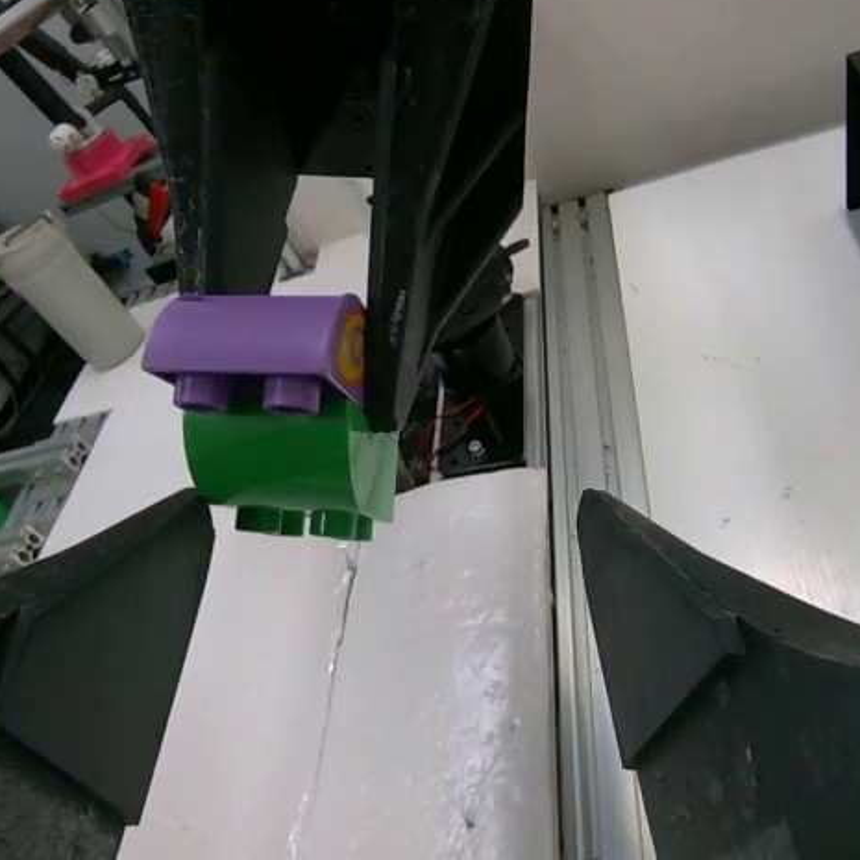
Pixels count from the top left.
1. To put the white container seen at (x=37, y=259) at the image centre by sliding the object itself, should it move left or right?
right
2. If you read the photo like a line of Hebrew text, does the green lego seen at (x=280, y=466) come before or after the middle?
after
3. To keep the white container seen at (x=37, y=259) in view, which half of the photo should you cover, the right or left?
right
